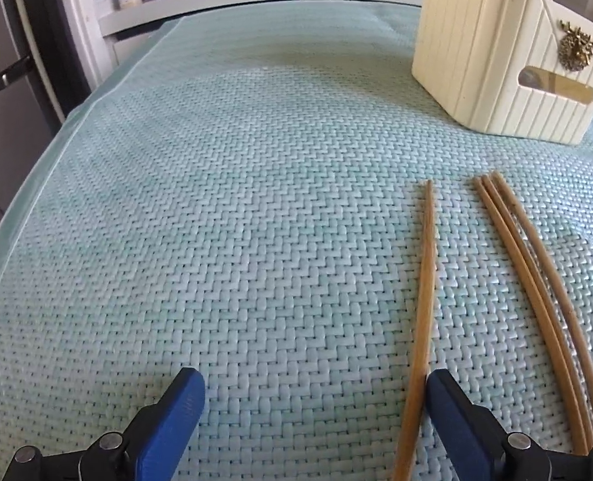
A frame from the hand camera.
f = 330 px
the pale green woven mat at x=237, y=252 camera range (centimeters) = 15.7
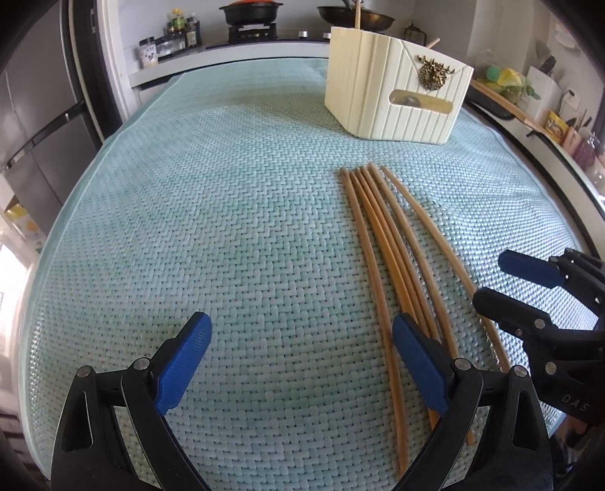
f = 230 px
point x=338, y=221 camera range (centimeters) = 16.7
